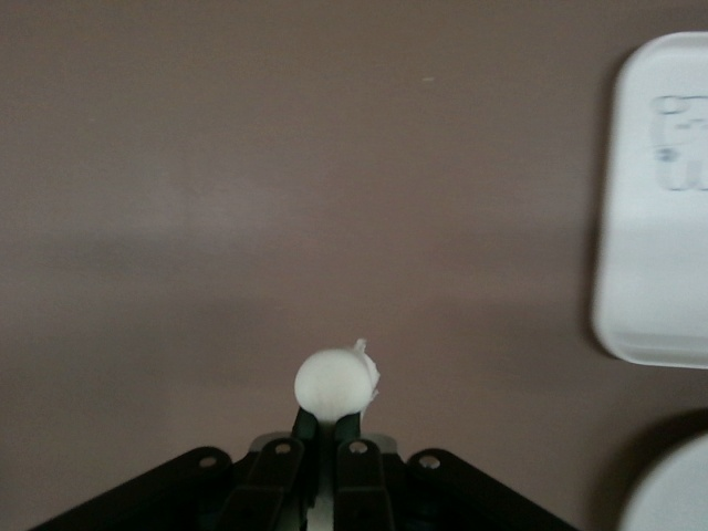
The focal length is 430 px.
The bun at pixel (336, 386) is it farther from camera than the spot at (589, 197)?
Answer:
No
The spot at (300, 386) is it farther from camera than the spot at (71, 430)?
Answer:
No
The spot at (632, 311) is it farther from camera than the spot at (199, 498)?
Answer:
Yes
depth of the spot at (194, 121)
Reply in plain English.
Answer:
In this image, the depth of the spot at (194, 121) is roughly 32.2 centimetres.
How far away from the viewer does the spot at (63, 38) sit? Reply in plain English.
Answer:
From where the picture was taken, the spot at (63, 38) is about 32.5 centimetres away.
Give me the direct distance from the bun at pixel (336, 386) to the spot at (632, 311). Reply in plain English.
Answer:
The segment joining the bun at pixel (336, 386) and the spot at (632, 311) has a length of 25.9 centimetres.
